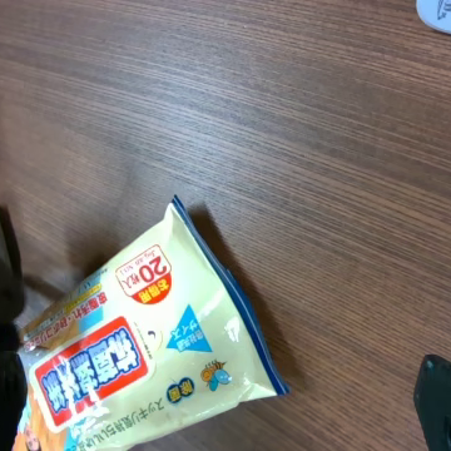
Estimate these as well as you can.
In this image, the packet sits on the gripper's left.
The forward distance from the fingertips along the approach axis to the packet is 5 inches.
